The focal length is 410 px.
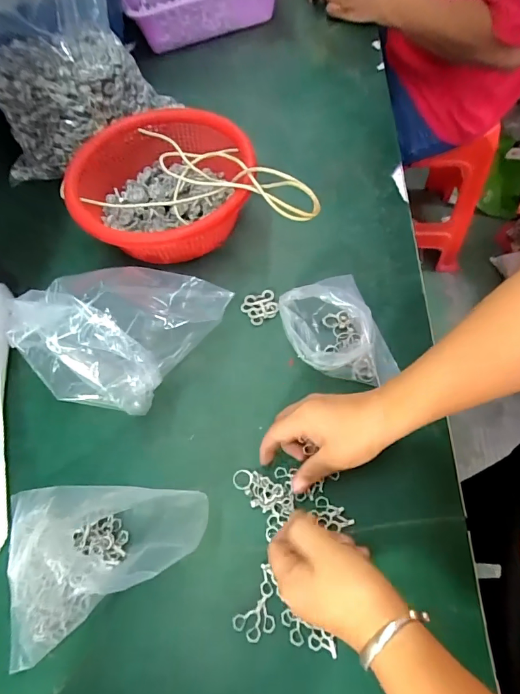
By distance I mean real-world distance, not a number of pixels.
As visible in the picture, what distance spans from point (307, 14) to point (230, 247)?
0.51 m

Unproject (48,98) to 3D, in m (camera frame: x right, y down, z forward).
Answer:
(-0.276, -0.325, 0.532)

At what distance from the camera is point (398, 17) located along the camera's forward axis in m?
0.68

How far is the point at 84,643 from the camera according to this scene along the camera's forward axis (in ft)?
1.12

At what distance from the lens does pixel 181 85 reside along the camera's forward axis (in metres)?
0.72

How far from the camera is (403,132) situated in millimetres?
847

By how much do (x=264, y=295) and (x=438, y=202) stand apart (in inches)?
45.54

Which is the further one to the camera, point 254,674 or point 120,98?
point 120,98

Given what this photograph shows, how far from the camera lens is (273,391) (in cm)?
44.4

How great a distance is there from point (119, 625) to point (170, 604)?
44mm

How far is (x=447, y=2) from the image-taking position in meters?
0.66

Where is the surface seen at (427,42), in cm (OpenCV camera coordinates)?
(29.4, -53.6, 71.6)

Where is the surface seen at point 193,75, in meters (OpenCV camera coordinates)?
(-0.119, -0.482, 0.724)

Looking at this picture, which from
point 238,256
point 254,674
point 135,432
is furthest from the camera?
point 238,256

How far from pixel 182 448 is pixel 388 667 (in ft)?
0.82

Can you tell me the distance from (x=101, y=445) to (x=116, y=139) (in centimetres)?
39.1

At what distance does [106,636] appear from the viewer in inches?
13.46

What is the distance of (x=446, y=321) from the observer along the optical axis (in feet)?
4.56

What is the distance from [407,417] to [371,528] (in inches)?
4.68

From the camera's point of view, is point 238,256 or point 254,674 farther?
point 238,256

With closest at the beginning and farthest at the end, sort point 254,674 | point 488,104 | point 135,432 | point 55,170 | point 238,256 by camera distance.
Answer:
point 254,674
point 135,432
point 238,256
point 55,170
point 488,104

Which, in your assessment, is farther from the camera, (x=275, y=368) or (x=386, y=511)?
(x=275, y=368)

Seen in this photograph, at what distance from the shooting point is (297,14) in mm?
713
